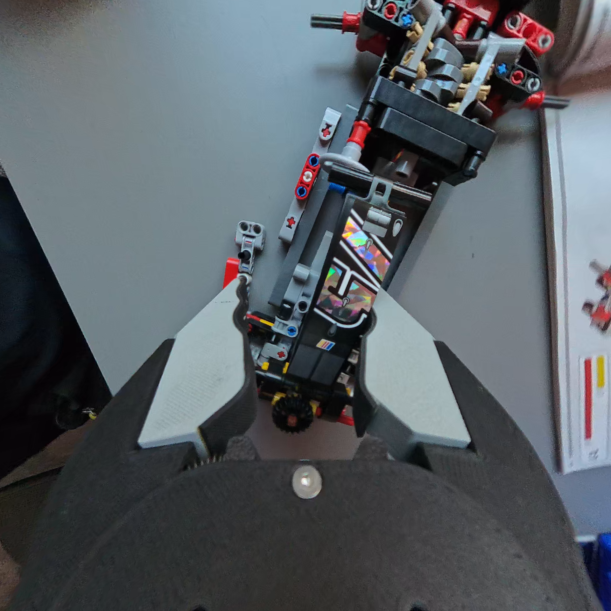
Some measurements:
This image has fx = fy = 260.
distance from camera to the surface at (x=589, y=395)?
17.4 cm
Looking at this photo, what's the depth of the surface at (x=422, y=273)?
16.4 cm
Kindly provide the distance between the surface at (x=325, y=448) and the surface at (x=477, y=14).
25.7 cm
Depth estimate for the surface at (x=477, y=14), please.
10.9 cm
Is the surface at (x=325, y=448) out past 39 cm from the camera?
no
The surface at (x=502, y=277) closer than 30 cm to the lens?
yes
